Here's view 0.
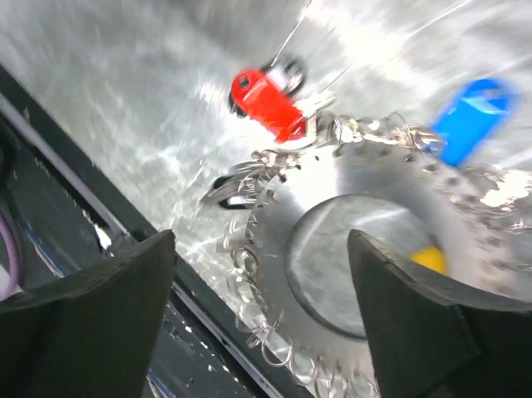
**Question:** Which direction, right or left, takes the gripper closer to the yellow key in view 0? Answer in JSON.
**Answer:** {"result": "right"}

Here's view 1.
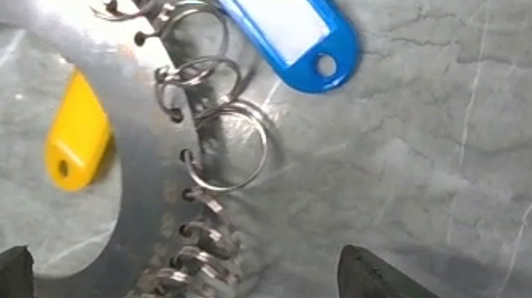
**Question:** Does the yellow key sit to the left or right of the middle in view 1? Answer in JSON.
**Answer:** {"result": "left"}

